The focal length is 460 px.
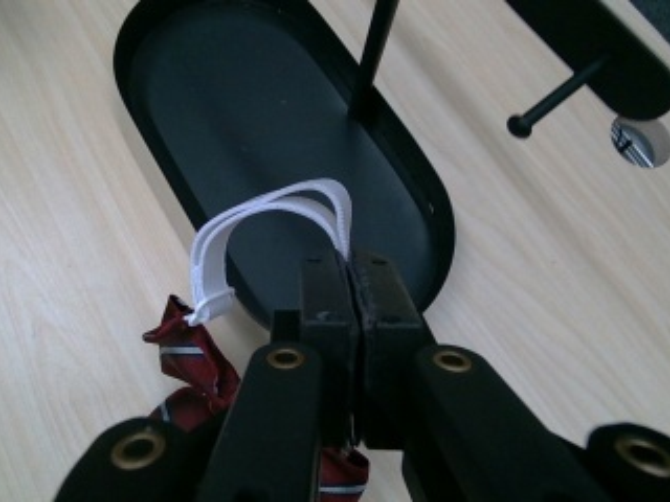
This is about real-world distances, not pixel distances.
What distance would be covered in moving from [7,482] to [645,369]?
411 millimetres

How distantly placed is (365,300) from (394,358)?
0.043 ft

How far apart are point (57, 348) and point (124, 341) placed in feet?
0.137

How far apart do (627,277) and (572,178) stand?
0.263 feet

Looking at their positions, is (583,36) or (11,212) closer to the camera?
(583,36)

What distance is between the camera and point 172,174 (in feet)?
1.030

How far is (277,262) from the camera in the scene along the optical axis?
0.307 metres

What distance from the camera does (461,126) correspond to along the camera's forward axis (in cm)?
35.6

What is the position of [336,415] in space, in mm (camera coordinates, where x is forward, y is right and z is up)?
(79, 0, -28)

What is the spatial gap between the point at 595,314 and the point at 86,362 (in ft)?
1.118

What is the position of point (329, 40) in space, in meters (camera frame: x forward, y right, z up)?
(0.345, -0.005, 0.160)

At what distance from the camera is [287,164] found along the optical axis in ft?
1.075

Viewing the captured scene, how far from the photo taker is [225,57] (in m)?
0.344

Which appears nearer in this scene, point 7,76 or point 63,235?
point 63,235

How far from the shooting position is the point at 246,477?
0.159 feet

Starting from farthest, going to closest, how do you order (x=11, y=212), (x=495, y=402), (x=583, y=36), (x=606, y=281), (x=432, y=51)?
(x=432, y=51) > (x=606, y=281) > (x=11, y=212) > (x=583, y=36) > (x=495, y=402)

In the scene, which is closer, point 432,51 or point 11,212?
point 11,212

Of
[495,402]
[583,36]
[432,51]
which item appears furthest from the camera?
[432,51]

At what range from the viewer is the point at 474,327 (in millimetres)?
314

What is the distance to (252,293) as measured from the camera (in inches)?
11.74

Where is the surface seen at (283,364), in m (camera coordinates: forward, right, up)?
(0.070, -0.008, -0.018)

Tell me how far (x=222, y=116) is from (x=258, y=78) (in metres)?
0.042

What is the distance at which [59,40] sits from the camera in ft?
1.088
